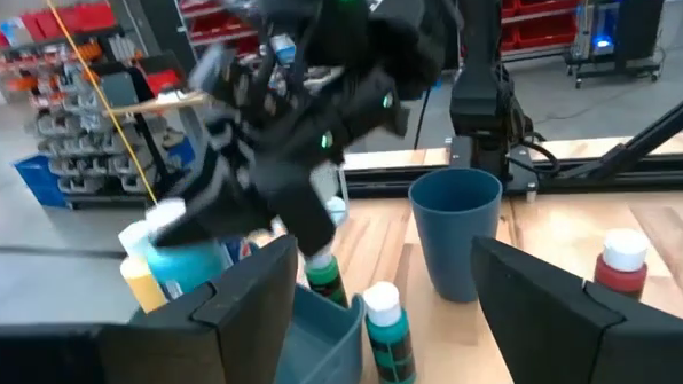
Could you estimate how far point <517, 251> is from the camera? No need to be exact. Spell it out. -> Nine centimetres.
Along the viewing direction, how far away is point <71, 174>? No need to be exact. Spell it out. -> Two hundred eighty-five centimetres.
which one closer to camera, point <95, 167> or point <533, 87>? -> Point <95, 167>.
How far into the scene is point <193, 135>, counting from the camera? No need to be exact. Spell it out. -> Two hundred seventy-one centimetres.
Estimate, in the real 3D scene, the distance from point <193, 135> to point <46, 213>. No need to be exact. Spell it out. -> One hundred fifty centimetres.
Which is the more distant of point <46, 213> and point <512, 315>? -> Point <46, 213>.
